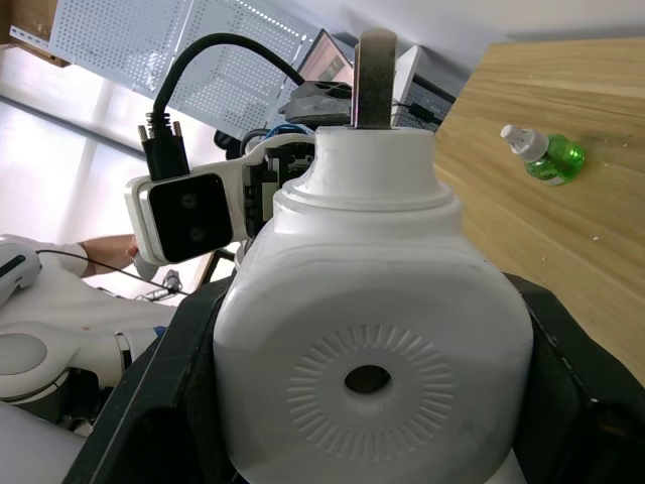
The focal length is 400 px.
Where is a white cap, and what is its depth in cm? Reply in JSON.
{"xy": [529, 143], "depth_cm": 38.3}
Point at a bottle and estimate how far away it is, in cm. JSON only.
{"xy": [554, 158], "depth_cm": 39.2}
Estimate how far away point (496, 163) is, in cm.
51.7
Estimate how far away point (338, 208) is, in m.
0.068
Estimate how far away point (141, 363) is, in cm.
6.7
